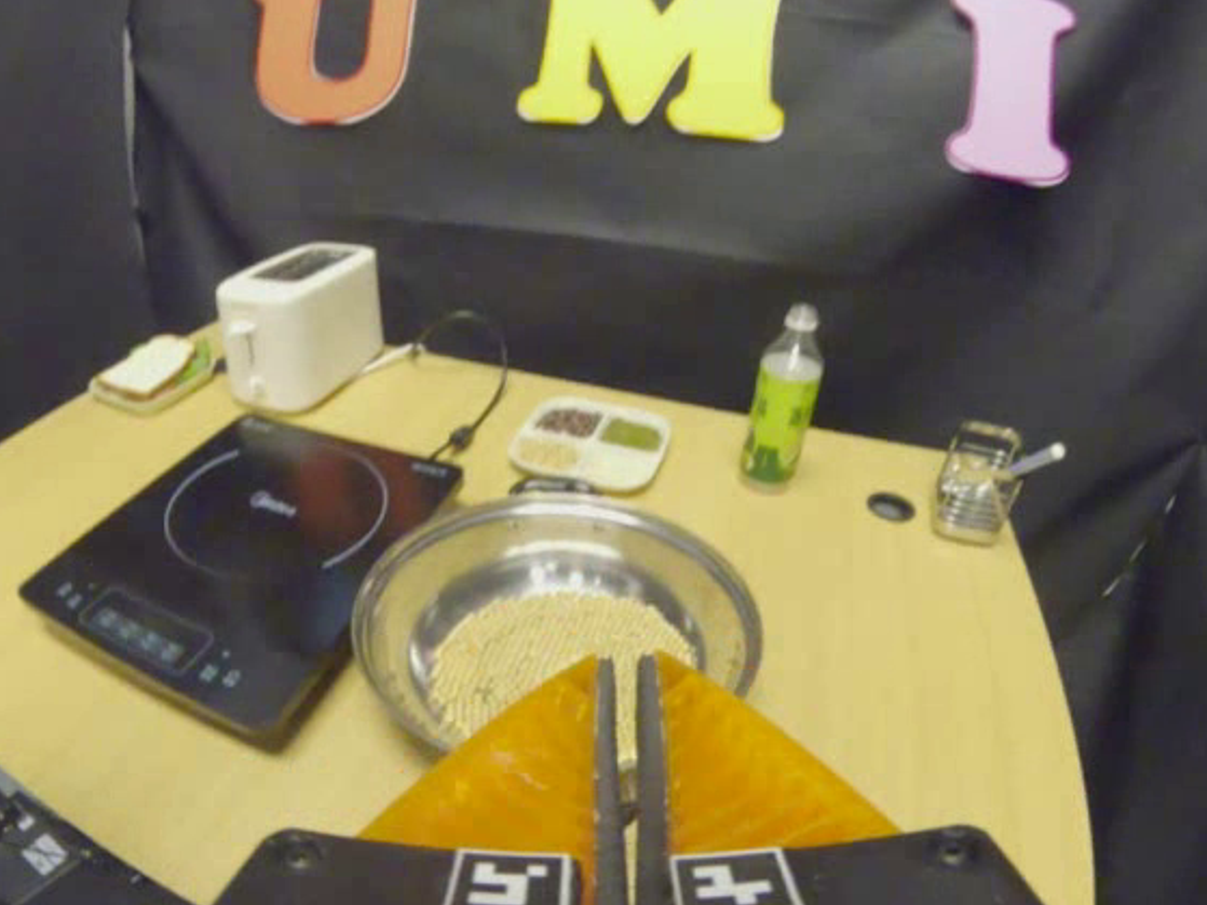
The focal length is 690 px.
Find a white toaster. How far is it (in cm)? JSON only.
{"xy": [296, 322], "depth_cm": 71.6}
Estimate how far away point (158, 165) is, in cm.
95.6
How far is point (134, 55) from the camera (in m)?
0.814
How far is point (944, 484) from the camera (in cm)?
69.6
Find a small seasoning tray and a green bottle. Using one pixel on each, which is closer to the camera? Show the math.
Small seasoning tray: at (590, 446), depth ≈ 74.9 cm
Green bottle: at (780, 398), depth ≈ 66.5 cm
Compare the depths: 66.5 < 74.9
Closer to the camera: green bottle
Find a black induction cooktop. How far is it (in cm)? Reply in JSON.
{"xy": [240, 538], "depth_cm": 48.3}
